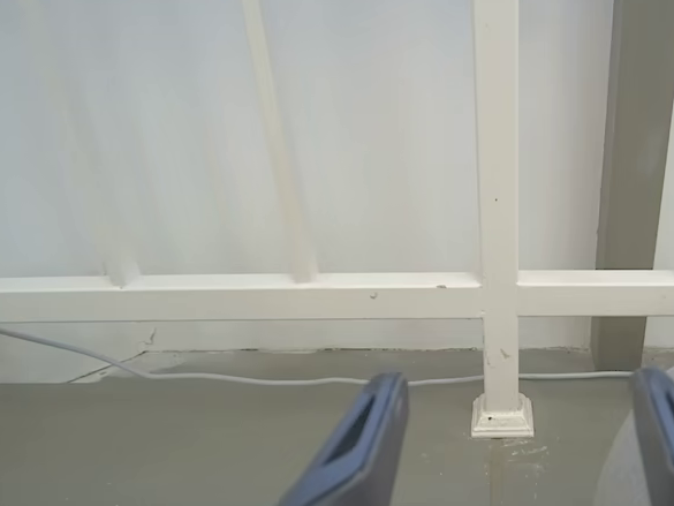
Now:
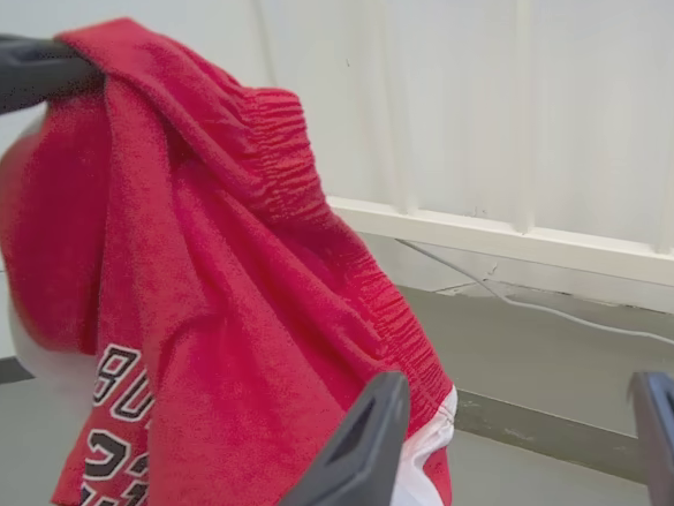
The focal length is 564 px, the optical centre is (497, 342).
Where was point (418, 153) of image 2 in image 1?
[10, 207]
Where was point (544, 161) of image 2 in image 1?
[178, 196]
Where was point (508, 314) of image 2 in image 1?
[164, 390]
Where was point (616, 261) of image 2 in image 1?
[254, 301]
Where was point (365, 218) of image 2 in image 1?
out of view
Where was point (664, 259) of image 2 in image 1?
[309, 289]
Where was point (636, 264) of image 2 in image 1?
[278, 301]
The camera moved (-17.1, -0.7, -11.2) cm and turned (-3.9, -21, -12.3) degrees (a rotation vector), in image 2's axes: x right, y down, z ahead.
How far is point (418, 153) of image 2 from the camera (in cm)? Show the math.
Same point in image 1: (10, 207)
Lens distortion: too large to triangulate
Depth by eye ≈ 110.0 cm
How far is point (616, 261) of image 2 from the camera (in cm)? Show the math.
Same point in image 1: (254, 301)
Lens distortion: small
Corrected for the turn = (254, 301) rotated by (3.9, 21, 12.3) degrees = (489, 241)
Shift in x = 489 − 616 = -127 px
Pixels from centre = 489 − 497 = -8 px
Depth = (focal length × move right − pixels from centre × move ahead) ÷ shift = (564 × (-17.1) − (-8) × (-11.2)) ÷ (-127) = (-9644.4 − 89.6) ÷ (-127) = -9734 ÷ (-127) = 76.6 cm
